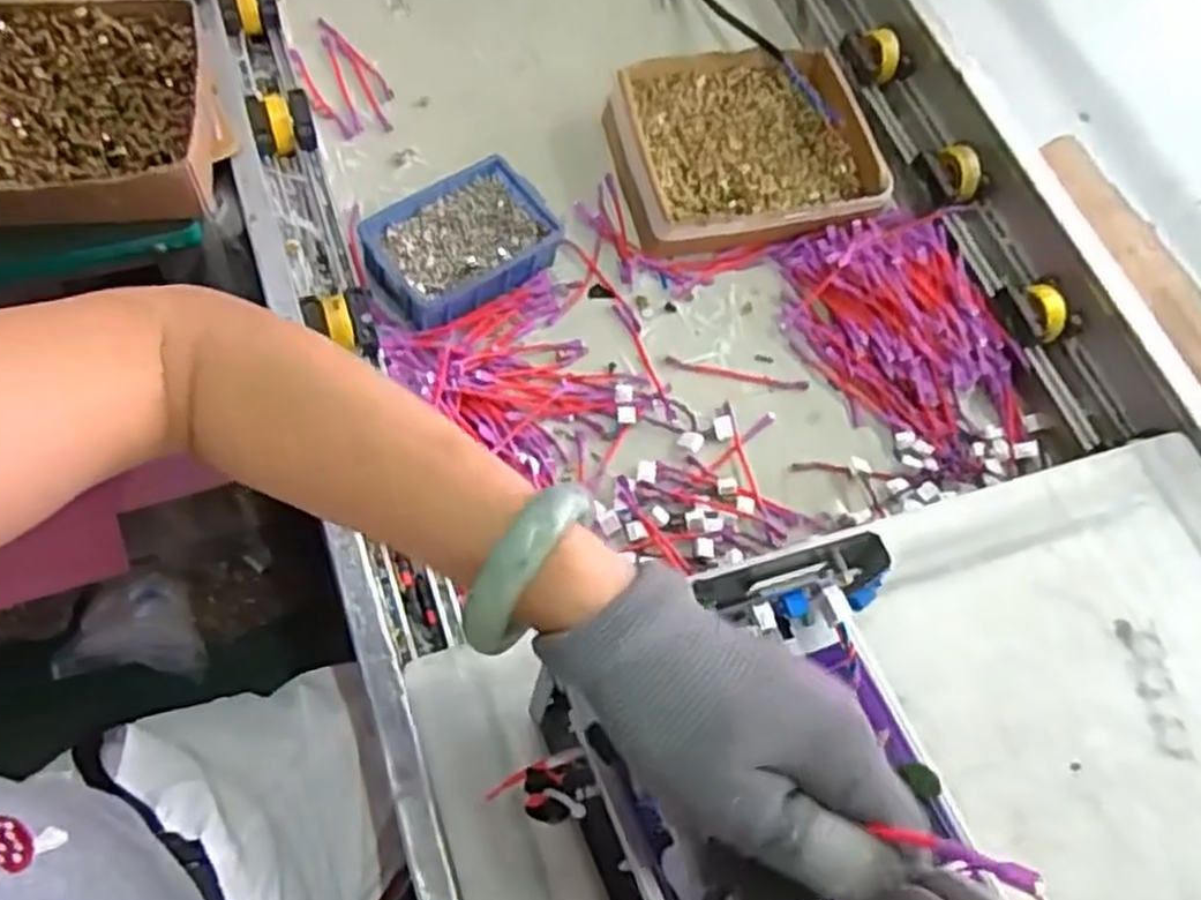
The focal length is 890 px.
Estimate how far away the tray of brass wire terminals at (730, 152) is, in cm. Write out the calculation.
Opposite edges: (610, 152), (881, 152)
Real size ≈ 24.7 cm
Size in pixels = 881 - 610 = 271 px
Distance = focal length · real size / size in pixels = 890 · 24.7 / 271 = 81.1 cm
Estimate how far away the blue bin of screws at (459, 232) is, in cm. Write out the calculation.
Opposite edges: (371, 286), (543, 199)
Real size ≈ 16.3 cm
Size in pixels = √((543 - 371)² + (286 - 199)²) = 193 px
Distance = focal length · real size / size in pixels = 890 · 16.3 / 193 = 75.2 cm
